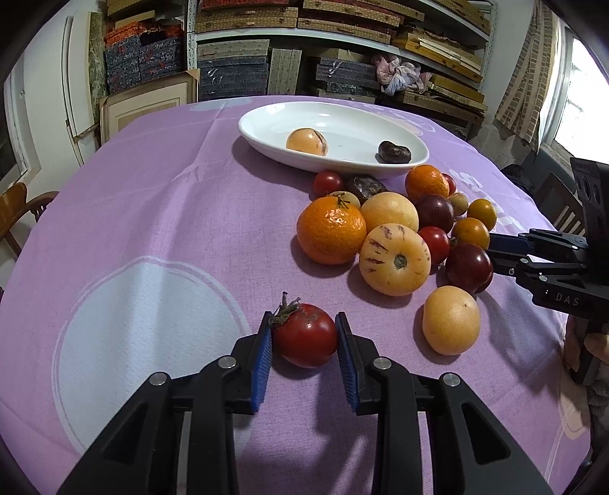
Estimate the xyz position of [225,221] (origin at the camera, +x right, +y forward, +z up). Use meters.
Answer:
(-0.066, 0.183, 0.031)

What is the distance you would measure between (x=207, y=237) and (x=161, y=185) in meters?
0.115

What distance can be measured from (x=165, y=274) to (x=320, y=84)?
1.390m

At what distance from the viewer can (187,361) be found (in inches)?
4.29

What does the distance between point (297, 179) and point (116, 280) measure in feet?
0.636

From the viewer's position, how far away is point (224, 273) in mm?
150

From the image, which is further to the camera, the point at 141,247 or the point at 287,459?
the point at 141,247

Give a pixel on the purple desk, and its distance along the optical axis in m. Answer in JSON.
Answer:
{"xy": [152, 213], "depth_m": 0.183}

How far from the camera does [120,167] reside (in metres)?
0.245

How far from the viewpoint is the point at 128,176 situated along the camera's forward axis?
22.9cm

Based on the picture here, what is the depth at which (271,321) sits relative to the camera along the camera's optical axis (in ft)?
0.353

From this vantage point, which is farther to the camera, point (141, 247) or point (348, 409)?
point (141, 247)

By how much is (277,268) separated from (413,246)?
0.291 feet

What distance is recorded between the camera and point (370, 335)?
0.431 feet

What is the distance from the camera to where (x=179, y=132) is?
0.327 meters

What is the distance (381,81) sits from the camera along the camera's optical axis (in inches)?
39.89

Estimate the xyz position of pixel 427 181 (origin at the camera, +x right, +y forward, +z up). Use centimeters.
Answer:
(11.6, 19.3, 7.4)

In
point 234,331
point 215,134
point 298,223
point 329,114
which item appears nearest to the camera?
point 234,331

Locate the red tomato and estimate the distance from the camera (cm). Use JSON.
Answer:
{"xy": [306, 335], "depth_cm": 10.0}
